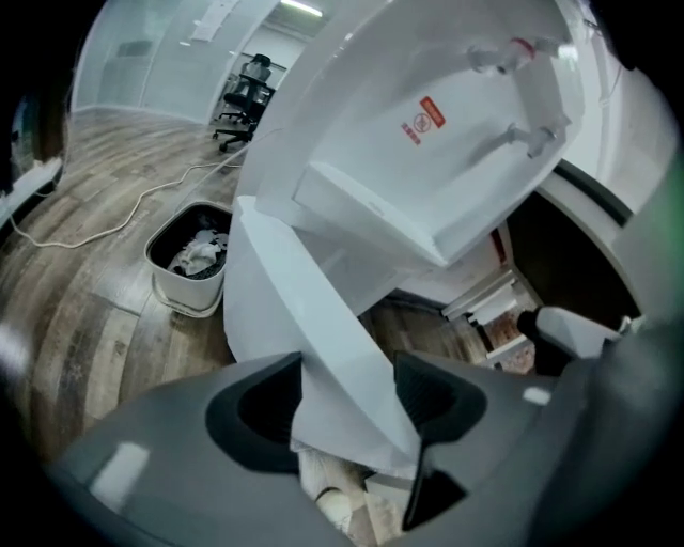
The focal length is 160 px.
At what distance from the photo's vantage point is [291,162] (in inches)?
4.13

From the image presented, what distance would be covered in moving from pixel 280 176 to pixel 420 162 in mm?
140

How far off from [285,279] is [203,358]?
0.389 metres

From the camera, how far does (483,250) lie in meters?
0.817

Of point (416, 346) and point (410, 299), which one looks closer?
point (416, 346)

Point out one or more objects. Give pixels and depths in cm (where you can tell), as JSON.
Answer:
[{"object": "small waste bin", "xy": [192, 251]}, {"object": "cabinet door", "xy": [304, 311], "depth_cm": 9.6}]

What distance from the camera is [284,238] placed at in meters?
0.126

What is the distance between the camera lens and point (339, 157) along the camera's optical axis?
0.420ft

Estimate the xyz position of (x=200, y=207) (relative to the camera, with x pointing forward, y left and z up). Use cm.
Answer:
(32.4, 38.3, 17.6)

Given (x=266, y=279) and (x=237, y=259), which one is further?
(x=237, y=259)

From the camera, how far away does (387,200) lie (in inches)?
6.73

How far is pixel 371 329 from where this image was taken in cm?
70.9

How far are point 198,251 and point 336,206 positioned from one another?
378 millimetres

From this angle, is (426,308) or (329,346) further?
(426,308)

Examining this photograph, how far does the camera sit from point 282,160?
0.103m

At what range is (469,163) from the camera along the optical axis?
143mm

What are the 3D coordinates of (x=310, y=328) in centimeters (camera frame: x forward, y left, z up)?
(9.0, 2.0, -3.2)

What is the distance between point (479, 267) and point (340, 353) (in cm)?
126.3
